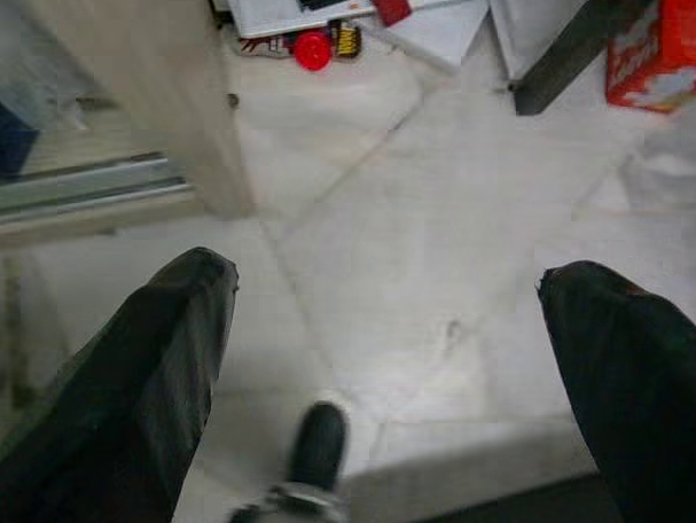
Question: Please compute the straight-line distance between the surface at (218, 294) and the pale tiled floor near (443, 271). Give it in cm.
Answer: As the crow flies, the surface at (218, 294) to the pale tiled floor near (443, 271) is 62.2 centimetres.

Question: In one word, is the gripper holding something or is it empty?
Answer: empty

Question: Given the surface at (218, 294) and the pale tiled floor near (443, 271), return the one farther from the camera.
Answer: Comparing how far the surface at (218, 294) and the pale tiled floor near (443, 271) are from the camera, the farther is the pale tiled floor near (443, 271).

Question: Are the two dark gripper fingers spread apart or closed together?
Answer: spread apart

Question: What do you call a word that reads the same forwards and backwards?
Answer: a palindrome

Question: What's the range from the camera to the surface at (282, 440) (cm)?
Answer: The surface at (282, 440) appears at a camera distance of 63.7 centimetres.

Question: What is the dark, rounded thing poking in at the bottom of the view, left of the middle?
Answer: the tip of a shoe

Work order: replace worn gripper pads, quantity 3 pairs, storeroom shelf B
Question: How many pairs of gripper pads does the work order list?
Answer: 3 pairs

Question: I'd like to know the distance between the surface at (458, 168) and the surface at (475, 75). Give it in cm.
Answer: The 3D distance between the surface at (458, 168) and the surface at (475, 75) comes to 15.4 centimetres.

